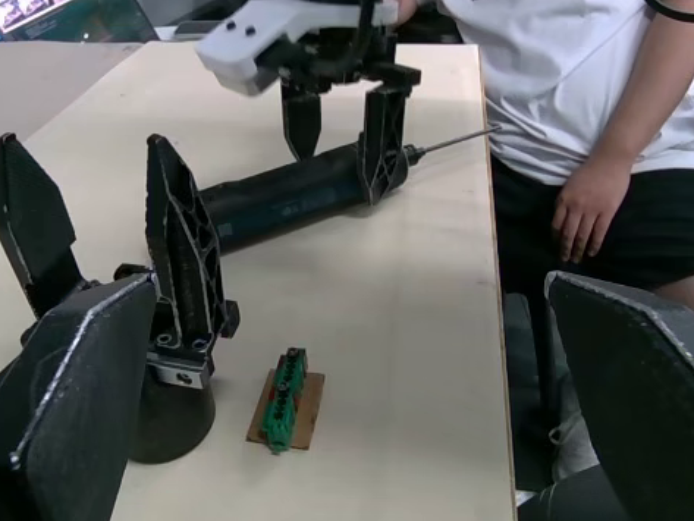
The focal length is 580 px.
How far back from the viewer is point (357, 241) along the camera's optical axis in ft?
1.196

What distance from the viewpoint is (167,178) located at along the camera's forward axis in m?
0.177

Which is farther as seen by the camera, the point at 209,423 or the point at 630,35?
the point at 630,35

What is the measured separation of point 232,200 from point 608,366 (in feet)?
0.922

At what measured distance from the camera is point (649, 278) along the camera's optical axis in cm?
78.1

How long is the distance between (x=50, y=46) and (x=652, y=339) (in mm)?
796

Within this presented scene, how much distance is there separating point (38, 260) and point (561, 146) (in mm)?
791

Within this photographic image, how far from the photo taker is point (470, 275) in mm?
336

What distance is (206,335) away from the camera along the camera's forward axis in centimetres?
20.8

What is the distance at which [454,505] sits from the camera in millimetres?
228

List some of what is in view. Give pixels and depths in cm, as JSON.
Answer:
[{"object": "white shirt", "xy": [572, 37], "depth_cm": 82.1}]

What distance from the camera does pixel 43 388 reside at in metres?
0.062

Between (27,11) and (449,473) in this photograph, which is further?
(27,11)

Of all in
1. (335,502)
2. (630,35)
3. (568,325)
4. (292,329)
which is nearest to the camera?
(568,325)

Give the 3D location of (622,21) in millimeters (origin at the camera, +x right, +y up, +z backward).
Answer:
(372, 324, -801)

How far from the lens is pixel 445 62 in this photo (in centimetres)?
62.2

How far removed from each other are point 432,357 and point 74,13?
876mm

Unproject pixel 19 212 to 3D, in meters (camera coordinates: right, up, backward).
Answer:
(-0.113, 0.017, -0.192)
